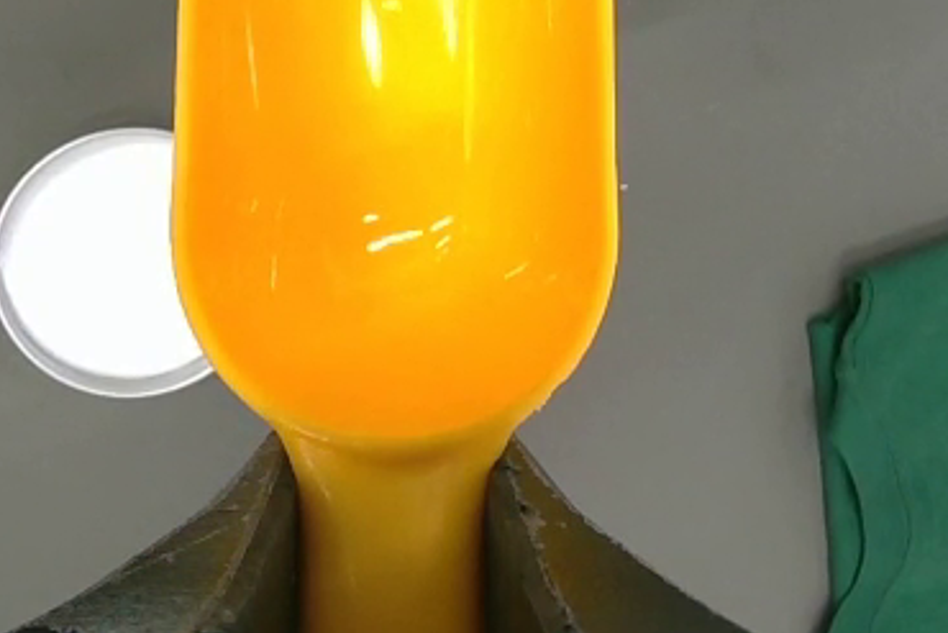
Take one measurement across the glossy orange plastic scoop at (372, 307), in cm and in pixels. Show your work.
True size ≈ 4.7 cm
Edge pixels: (188, 307), (603, 307)
Apparent size = 603 - 188 = 415 px
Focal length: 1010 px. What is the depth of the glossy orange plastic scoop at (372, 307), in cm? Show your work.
Depth = focal length * true size / apparent size = 1010 * 4.7 / 415 = 11.4 cm
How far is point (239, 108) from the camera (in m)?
0.111
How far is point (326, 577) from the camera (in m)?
0.117
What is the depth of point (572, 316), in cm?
11.5
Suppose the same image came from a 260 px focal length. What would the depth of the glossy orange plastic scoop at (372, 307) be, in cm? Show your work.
Depth = focal length * true size / apparent size = 260 * 4.7 / 415 = 2.9 cm
